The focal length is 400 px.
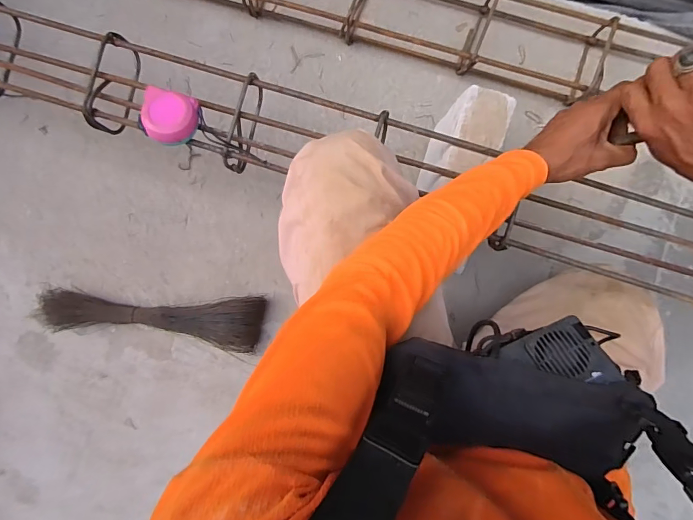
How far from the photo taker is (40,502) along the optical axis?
0.794 meters

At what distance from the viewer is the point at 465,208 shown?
447 mm

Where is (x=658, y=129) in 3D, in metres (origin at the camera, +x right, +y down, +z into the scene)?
(0.296, -0.125, 0.424)

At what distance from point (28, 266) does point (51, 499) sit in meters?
0.498

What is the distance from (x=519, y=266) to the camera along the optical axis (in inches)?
32.47

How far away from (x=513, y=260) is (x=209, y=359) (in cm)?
62.7

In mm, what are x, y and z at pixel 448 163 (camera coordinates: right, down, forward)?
(149, -144, 624)

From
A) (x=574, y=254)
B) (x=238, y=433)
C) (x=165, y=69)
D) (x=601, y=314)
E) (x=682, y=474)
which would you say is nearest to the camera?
(x=238, y=433)

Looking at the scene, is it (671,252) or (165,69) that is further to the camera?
(671,252)

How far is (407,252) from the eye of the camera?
1.291ft

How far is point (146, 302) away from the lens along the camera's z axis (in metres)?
0.791

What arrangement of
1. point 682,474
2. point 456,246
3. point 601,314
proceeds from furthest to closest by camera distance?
point 601,314, point 456,246, point 682,474

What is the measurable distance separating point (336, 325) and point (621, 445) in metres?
0.273

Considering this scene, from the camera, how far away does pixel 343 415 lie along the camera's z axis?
0.908 feet

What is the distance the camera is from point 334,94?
80.6 cm

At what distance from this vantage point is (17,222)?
2.598 ft

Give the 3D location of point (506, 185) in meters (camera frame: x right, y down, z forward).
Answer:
(0.170, -0.080, 0.456)

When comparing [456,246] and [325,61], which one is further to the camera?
[325,61]

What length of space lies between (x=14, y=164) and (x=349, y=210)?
31.88 inches

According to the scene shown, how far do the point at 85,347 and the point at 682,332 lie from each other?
46.47 inches

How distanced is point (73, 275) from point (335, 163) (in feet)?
2.197

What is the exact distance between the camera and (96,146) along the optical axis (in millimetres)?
791

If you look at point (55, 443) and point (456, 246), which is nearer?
point (456, 246)
